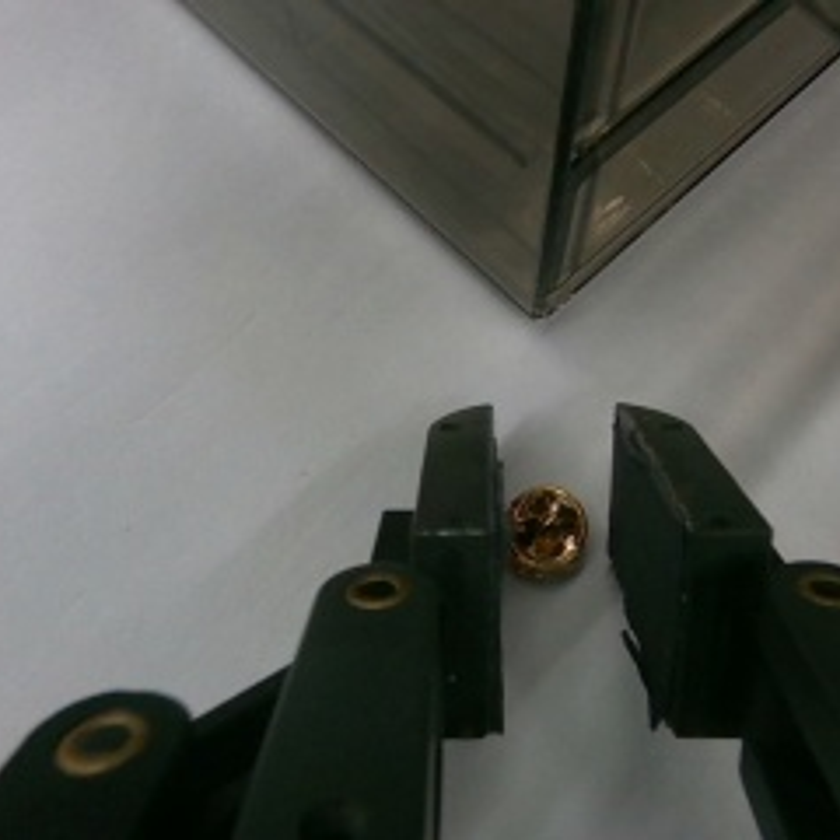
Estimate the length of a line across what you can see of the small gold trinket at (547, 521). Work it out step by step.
Real size: about 1.3 cm
Edge pixels: (547, 488), (547, 579)
Size in the image = 579 - 488 = 91 px
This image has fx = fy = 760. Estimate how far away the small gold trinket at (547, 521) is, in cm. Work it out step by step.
Depth = focal length * real size / size in the image = 760 * 1.3 / 91 = 10.9 cm
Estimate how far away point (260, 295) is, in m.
0.125
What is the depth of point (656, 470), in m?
0.080
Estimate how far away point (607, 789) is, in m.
0.102
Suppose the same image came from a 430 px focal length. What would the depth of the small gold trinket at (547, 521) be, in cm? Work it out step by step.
Depth = focal length * real size / size in the image = 430 * 1.3 / 91 = 6.1 cm
